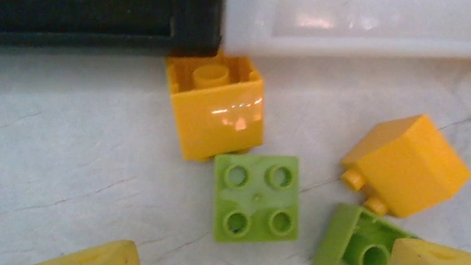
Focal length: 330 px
Operator: To open up the sideways distance to the yellow brick near column 404, row 165, should the arm shift left or right as seen by the wrist camera?
Robot: left
Operator: Would the yellow brick near column 404, row 165 have to move leftward in the image to sit directly above or below the green lego near column 255, row 187?
Robot: yes
